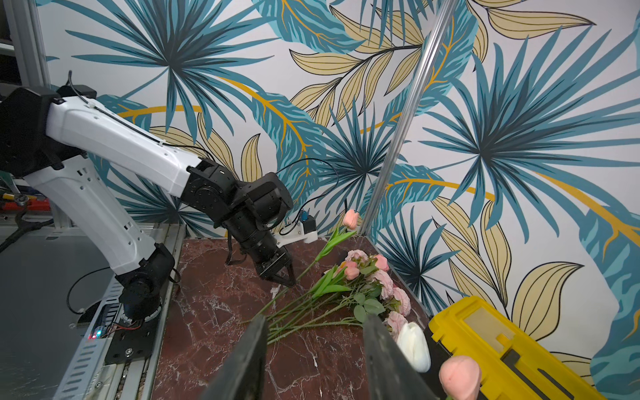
(1) Along the line the hand is pointing, how far ahead of the fingertips does the white tulip at (412,342) lie?
(1) 91 mm (2) 205 mm (3) 309 mm (4) 137 mm
Solution: (1)
(2) From the wrist camera, does the coral-pink tulip at (461,374) show up left or right of the gripper?
(1) right (2) left
Solution: (1)
(3) What direction, left or right, puts the gripper in line with the white tulip at (412,342)?
(1) left (2) right
Solution: (2)
(4) For the gripper to line up with the coral-pink tulip at (461,374), what vertical move in the gripper's frame is needed?
(1) 162 mm down (2) 162 mm up
Solution: (1)
(5) How much does the wrist need to advance for the fingertips to be even with the coral-pink tulip at (461,374)?
(1) 67 mm (2) 41 mm (3) 16 mm (4) 26 mm
Solution: (1)
